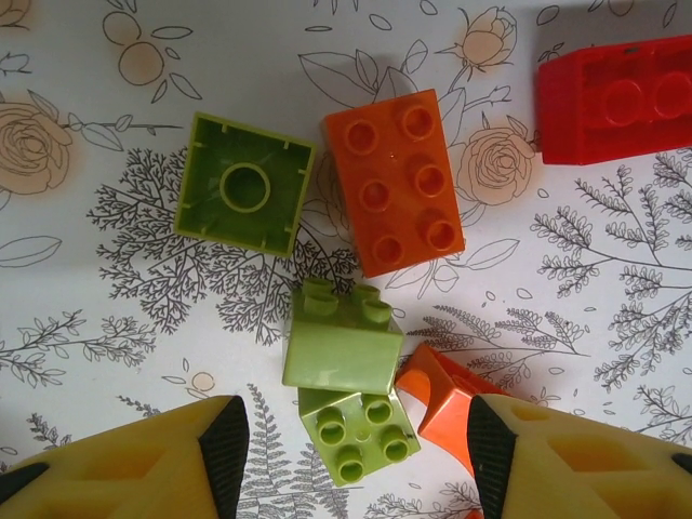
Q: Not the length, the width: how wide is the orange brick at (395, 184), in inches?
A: 1.2in
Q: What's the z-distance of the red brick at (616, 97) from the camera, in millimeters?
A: 120mm
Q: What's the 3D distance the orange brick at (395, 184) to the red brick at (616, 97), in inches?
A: 2.7in
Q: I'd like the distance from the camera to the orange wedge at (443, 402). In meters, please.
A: 0.124m
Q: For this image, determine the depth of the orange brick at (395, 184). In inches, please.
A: 4.7in
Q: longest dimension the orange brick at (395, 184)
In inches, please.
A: 1.8in
